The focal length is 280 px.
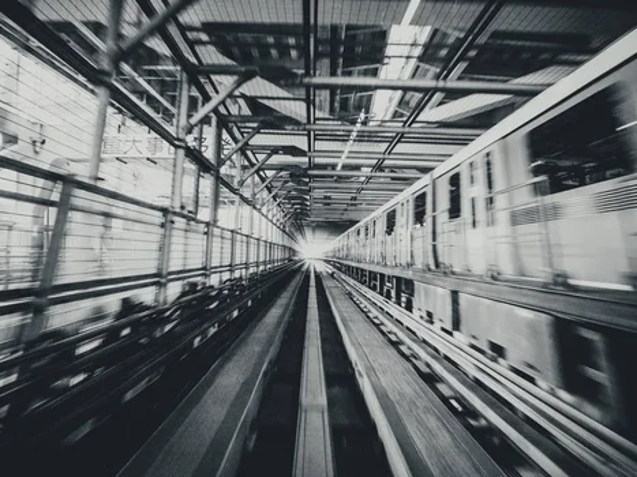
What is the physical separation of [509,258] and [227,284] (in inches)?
226

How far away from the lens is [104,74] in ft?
10.1

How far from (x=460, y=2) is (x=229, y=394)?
223 inches

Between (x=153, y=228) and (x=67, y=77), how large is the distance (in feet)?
6.39

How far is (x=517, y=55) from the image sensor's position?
5.27 metres

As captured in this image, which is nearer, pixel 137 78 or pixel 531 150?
pixel 531 150

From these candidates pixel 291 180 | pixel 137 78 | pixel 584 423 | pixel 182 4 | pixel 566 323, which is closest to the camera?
pixel 584 423

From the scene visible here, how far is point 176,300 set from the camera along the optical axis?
4.28 metres

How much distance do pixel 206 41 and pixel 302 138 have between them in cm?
407

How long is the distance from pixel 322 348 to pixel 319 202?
1429 centimetres

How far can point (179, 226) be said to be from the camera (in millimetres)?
4441

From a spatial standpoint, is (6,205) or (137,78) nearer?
(6,205)

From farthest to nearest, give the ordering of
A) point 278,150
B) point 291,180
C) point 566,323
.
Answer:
1. point 291,180
2. point 278,150
3. point 566,323

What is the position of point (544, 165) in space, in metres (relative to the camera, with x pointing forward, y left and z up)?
(2.58, -2.10, 0.68)

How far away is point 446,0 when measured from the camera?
387 cm

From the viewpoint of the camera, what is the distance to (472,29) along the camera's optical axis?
427 centimetres

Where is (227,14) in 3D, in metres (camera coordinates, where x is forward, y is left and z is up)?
(4.30, 1.44, 3.55)

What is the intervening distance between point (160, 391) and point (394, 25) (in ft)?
18.8

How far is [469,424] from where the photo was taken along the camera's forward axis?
2.22 metres

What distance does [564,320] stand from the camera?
2.17m

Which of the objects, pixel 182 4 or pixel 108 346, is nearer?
pixel 108 346

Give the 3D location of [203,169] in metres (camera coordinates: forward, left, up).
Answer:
(6.00, 2.49, 1.51)

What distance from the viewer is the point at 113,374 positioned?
2272mm
